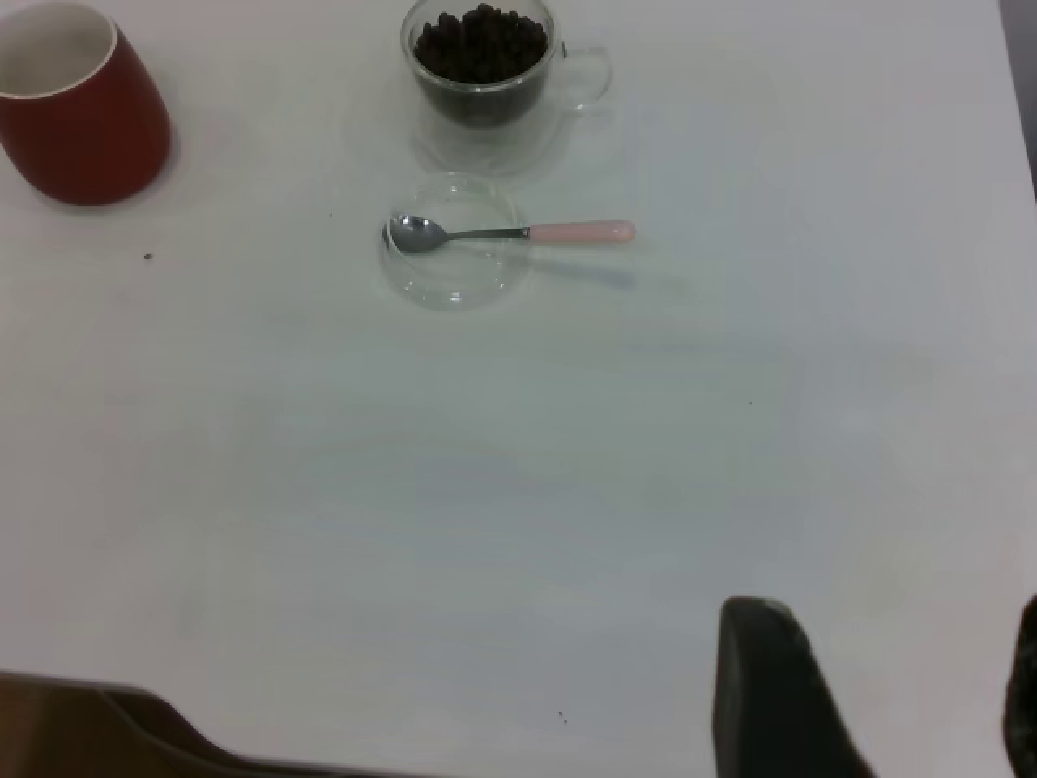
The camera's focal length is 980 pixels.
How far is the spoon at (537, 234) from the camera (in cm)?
56.9
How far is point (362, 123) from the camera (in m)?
0.622
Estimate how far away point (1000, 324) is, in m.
0.538
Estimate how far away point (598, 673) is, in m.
0.456
